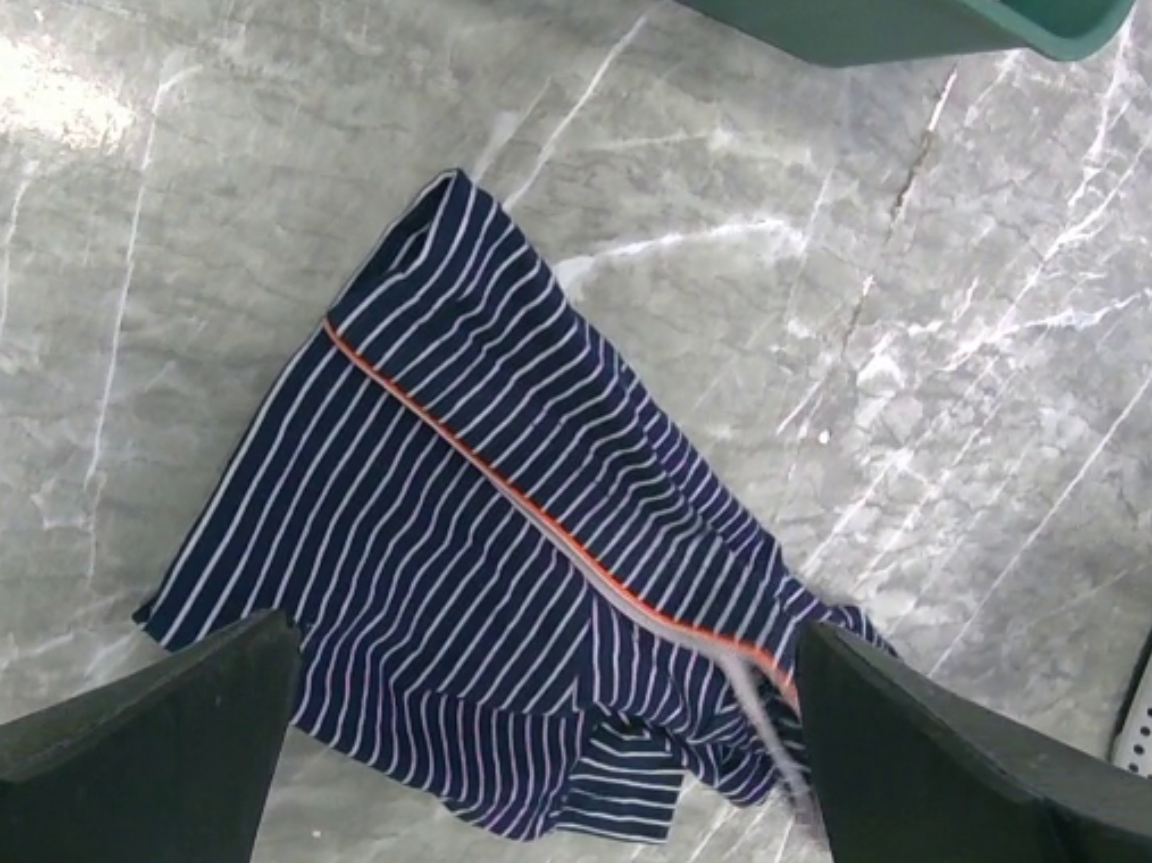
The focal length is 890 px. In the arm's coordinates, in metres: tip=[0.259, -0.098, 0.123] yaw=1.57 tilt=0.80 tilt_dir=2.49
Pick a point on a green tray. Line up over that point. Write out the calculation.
Green tray: at (835, 23)
Where the gripper would land: (353, 506)
Offset right in the image ~ 0.127 m
Offset up in the image ~ 0.125 m
Image right, in the arm's axes = (cos(yaw), sin(yaw)) = (cos(1.57), sin(1.57)) = (0.001, 1.000)
Image up, in the arm's axes = (-sin(yaw), cos(yaw)) = (-1.000, 0.001)
Move = offset right * image right + offset up * image up = 0.127 * (0.001, 1.000) + 0.125 * (-1.000, 0.001) = (-0.125, 0.127) m
New position = tip + move = (0.259, -0.098) + (-0.125, 0.127) = (0.134, 0.029) m
Distance to move = sqrt((-0.125)**2 + 0.127**2) = 0.178 m
Lined up before moving (within 0.02 m)? 0.178 >= 0.02, so no
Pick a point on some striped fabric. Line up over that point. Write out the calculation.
Striped fabric: at (526, 587)
Where the gripper would land: (353, 506)
Offset right in the image ~ 0.049 m
Offset up in the image ~ -0.029 m
Image right, in the arm's axes = (cos(yaw), sin(yaw)) = (cos(1.57), sin(1.57)) = (0.001, 1.000)
Image up, in the arm's axes = (-sin(yaw), cos(yaw)) = (-1.000, 0.001)
Move = offset right * image right + offset up * image up = 0.049 * (0.001, 1.000) + (-0.029) * (-1.000, 0.001) = (0.029, 0.049) m
New position = tip + move = (0.259, -0.098) + (0.029, 0.049) = (0.288, -0.049) m
Distance to move = sqrt(0.029**2 + 0.049**2) = 0.057 m
Lined up before moving (within 0.02 m)? 0.057 >= 0.02, so no
